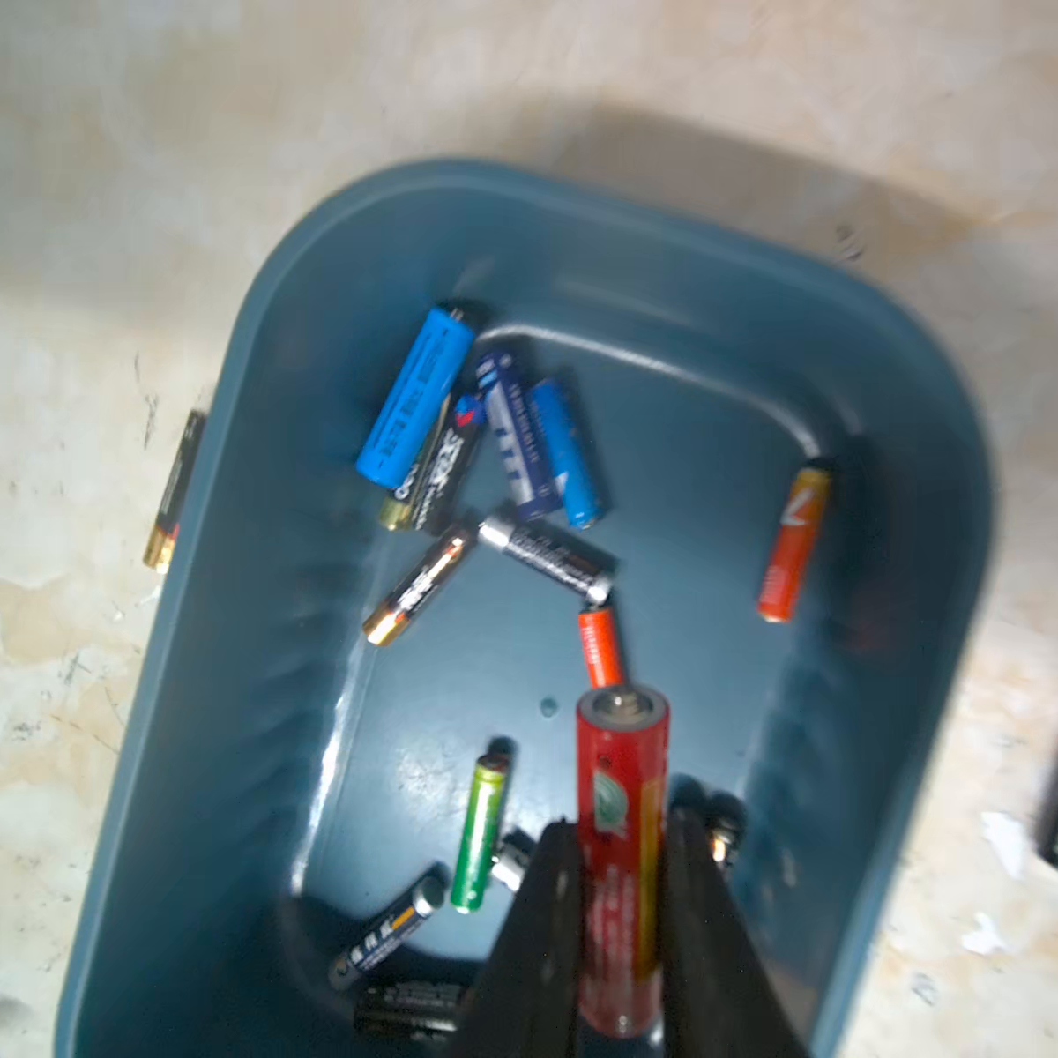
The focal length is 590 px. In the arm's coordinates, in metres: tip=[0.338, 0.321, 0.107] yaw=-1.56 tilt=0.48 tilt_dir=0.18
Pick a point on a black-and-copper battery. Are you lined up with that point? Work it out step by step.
Black-and-copper battery: at (434, 570)
Going straight down, the gripper lands at: (623, 863)
Gap right in the image: about -0.061 m
Gap up in the image: about 0.038 m
Image right, in the arm's axes = (cos(yaw), sin(yaw)) = (cos(-1.56), sin(-1.56)) = (0.011, -1.000)
Image up, in the arm's axes = (-sin(yaw), cos(yaw)) = (1.000, 0.011)
Move = gap right * image right + gap up * image up = -0.061 * (0.011, -1.000) + 0.038 * (1.000, 0.011) = (0.037, 0.061) m
Target = tip + move = (0.338, 0.321) + (0.037, 0.061) = (0.375, 0.382) m
Distance to move = sqrt(0.037^2 + 0.061^2) = 0.071 m
Lined up (within 0.02 m)? 0.071 >= 0.02, so no
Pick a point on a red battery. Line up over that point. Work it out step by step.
Red battery: at (622, 714)
Going straight down, the gripper lands at: (623, 863)
Gap right in the image: about 0.000 m
Gap up in the image: about 0.026 m
Image right, in the arm's axes = (cos(yaw), sin(yaw)) = (cos(-1.56), sin(-1.56)) = (0.011, -1.000)
Image up, in the arm's axes = (-sin(yaw), cos(yaw)) = (1.000, 0.011)
Move = gap right * image right + gap up * image up = 0.000 * (0.011, -1.000) + 0.026 * (1.000, 0.011) = (0.026, 0.000) m
Target = tip + move = (0.338, 0.321) + (0.026, 0.000) = (0.364, 0.321) m
Distance to move = sqrt(0.026^2 + 0.000^2) = 0.026 m
Lined up before the move (within 0.02 m)? 0.026 >= 0.02, so no
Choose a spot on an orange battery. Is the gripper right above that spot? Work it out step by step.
Orange battery: at (799, 523)
Going straight down, the gripper lands at: (623, 863)
Gap right in the image: about 0.048 m
Gap up in the image: about 0.051 m
Image right, in the arm's axes = (cos(yaw), sin(yaw)) = (cos(-1.56), sin(-1.56)) = (0.011, -1.000)
Image up, in the arm's axes = (-sin(yaw), cos(yaw)) = (1.000, 0.011)
Move = gap right * image right + gap up * image up = 0.048 * (0.011, -1.000) + 0.051 * (1.000, 0.011) = (0.052, -0.047) m
Target = tip + move = (0.338, 0.321) + (0.052, -0.047) = (0.390, 0.274) m
Distance to move = sqrt(0.052^2 + (-0.047)^2) = 0.070 m
Lined up (within 0.02 m)? 0.070 >= 0.02, so no
